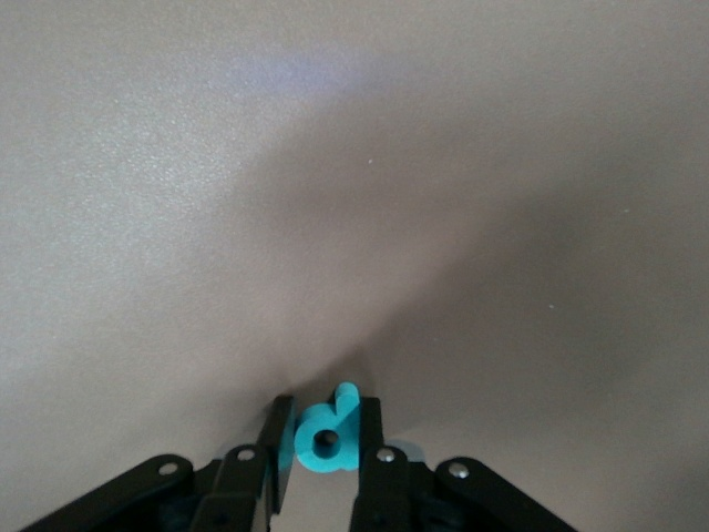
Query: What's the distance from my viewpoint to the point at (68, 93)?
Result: Somewhere near 13.1 centimetres.
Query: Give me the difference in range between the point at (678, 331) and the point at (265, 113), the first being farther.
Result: About 2.5 centimetres.
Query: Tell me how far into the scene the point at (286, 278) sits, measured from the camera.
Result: Roughly 14.8 centimetres.
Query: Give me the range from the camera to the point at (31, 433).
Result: That's 15.5 centimetres.
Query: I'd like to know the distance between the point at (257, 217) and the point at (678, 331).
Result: About 16.1 centimetres.
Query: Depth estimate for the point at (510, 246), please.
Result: 15.0 centimetres from the camera.
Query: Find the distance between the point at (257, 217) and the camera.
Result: It's roughly 14.3 centimetres from the lens.
